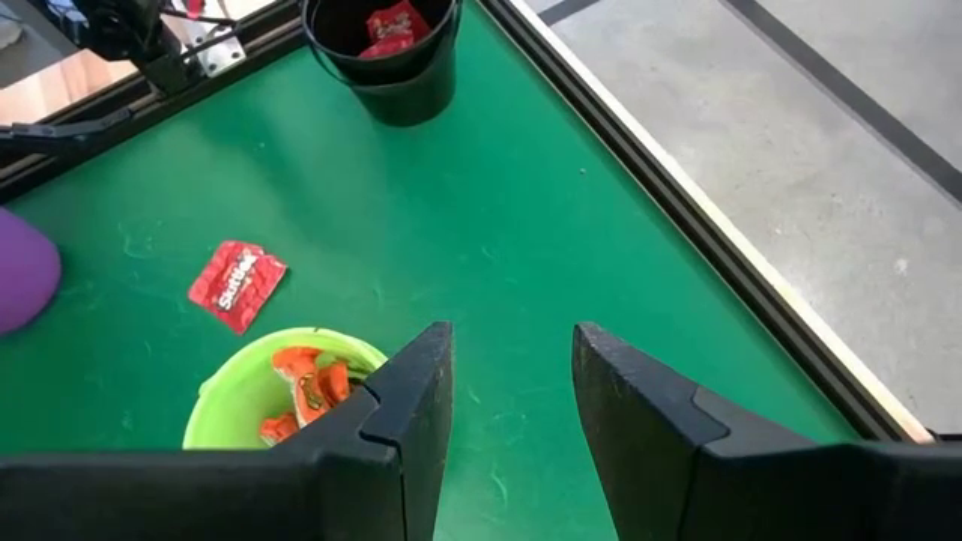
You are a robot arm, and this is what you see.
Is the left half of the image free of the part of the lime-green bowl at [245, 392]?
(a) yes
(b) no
b
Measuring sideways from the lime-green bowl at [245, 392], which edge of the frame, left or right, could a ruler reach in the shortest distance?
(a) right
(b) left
b
